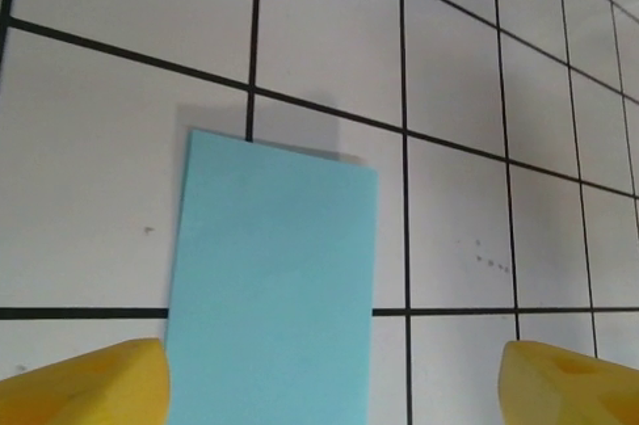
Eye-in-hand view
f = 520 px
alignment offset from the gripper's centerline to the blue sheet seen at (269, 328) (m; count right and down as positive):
[-0.026, 0.086]
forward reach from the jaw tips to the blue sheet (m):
0.103
